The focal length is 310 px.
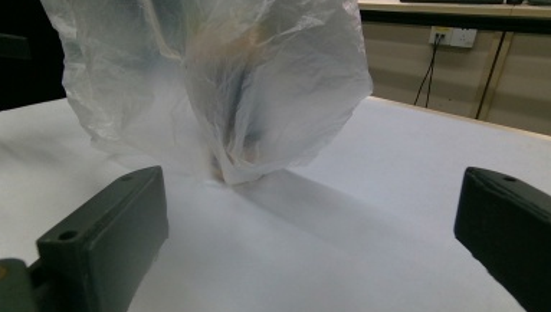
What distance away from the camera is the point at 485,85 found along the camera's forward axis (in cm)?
130.7

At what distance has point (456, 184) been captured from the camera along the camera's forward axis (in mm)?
303

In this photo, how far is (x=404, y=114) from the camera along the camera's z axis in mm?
457

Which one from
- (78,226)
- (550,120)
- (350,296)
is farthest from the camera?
(550,120)

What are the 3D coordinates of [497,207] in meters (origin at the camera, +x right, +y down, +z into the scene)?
(0.055, 0.013, 0.076)

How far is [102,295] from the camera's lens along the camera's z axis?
62 mm

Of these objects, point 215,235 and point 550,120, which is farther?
point 550,120

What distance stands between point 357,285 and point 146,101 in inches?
8.38

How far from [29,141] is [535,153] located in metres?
0.624

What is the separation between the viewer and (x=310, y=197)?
29.2 centimetres

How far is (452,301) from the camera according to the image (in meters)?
0.195

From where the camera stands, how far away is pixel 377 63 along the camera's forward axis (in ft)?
5.141

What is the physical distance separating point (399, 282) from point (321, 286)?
5.3cm

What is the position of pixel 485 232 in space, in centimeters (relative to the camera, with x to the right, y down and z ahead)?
(5.5, 2.0, 8.0)

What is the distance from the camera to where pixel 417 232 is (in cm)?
24.8

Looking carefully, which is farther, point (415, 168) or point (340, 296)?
point (415, 168)

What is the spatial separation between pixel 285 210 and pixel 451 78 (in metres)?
1.405

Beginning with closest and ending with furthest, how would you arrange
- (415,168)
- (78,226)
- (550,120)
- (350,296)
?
(78,226) → (350,296) → (415,168) → (550,120)

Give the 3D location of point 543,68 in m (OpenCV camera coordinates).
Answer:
(1.024, -0.336, 1.169)

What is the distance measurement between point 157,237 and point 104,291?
26 millimetres

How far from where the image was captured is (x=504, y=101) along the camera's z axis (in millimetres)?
1288

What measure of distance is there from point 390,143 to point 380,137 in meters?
0.018
